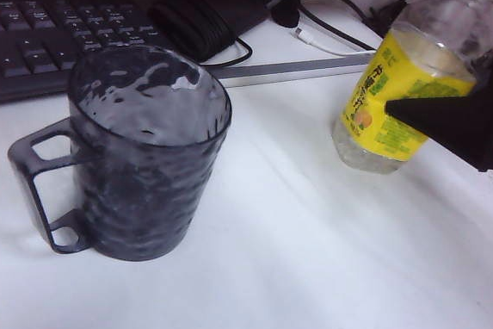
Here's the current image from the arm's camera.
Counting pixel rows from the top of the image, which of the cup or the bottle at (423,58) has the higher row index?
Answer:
the cup
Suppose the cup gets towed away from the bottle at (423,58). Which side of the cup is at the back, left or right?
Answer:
right
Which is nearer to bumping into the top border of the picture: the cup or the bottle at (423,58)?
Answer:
the bottle
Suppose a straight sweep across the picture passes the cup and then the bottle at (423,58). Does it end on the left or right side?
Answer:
right
